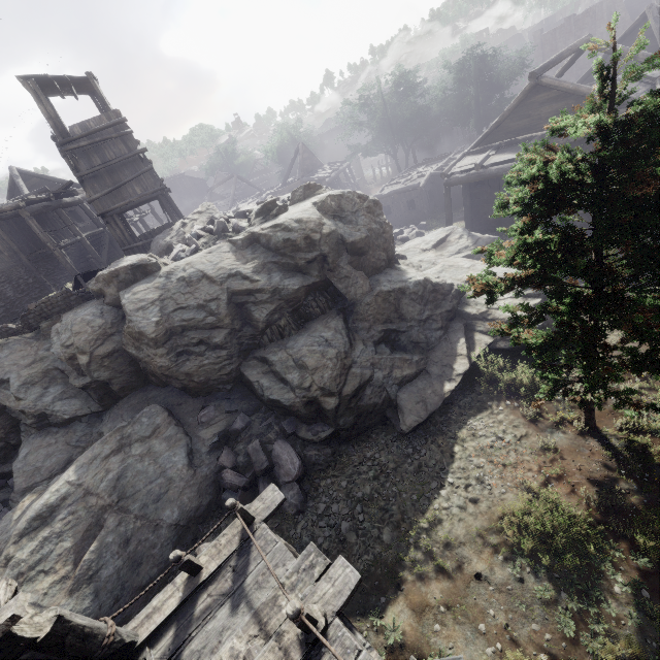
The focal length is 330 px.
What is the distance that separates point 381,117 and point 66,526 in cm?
4603

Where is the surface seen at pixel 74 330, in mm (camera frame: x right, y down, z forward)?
(-8888, 18, 11492)

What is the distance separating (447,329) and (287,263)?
6345 millimetres

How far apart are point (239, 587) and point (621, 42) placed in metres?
36.3

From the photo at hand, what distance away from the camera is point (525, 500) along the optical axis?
7340mm

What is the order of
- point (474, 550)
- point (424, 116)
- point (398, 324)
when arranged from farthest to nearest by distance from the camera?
point (424, 116), point (398, 324), point (474, 550)

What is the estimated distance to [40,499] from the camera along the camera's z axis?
8539mm

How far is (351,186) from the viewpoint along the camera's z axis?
39594 mm

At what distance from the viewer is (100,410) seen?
12.4 m

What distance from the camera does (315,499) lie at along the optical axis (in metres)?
9.25

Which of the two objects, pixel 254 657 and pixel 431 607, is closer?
pixel 254 657

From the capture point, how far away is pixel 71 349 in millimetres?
11406

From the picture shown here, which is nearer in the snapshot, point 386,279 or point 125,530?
point 125,530

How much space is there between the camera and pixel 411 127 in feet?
132

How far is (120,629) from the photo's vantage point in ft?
16.6

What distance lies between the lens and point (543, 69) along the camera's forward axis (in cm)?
1573

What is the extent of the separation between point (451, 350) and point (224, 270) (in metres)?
8.21

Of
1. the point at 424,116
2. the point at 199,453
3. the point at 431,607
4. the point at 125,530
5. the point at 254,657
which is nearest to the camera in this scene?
the point at 254,657

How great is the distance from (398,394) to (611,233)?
695cm

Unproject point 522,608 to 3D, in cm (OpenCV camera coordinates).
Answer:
(354, 514, 608)

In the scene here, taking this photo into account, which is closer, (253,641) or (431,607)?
(253,641)

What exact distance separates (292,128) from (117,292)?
4395cm

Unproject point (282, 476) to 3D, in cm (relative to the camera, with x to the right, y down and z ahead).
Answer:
(-141, 431, 967)
